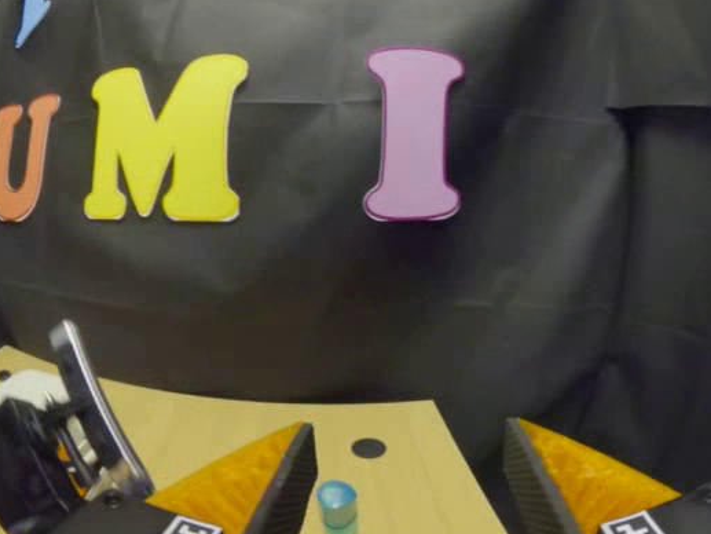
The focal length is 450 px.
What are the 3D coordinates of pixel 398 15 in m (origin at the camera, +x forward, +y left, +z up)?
(0.706, -0.067, 0.556)

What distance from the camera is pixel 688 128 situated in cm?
66.5

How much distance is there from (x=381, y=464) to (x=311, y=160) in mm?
616

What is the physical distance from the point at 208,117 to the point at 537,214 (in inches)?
27.14

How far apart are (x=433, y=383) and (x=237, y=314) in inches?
17.02

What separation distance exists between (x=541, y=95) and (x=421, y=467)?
855 millimetres

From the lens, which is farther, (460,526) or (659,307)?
(659,307)

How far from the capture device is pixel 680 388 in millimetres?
704

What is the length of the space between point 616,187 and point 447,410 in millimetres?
693

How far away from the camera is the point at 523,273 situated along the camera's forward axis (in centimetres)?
84.5

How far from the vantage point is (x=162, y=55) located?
70.0 cm

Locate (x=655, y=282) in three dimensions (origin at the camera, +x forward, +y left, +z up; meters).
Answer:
(0.789, -0.662, -0.055)

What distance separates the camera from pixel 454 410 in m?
0.894

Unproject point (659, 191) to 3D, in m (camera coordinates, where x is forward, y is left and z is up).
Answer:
(0.763, -0.668, 0.179)

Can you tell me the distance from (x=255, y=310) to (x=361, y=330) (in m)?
0.208

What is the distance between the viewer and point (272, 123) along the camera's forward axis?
29.06 inches

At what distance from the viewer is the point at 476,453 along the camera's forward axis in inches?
36.77

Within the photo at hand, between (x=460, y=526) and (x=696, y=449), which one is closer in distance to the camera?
(x=460, y=526)

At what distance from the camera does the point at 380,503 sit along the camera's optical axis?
1.846ft

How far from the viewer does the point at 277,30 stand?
2.306ft

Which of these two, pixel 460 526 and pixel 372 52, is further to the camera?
pixel 372 52
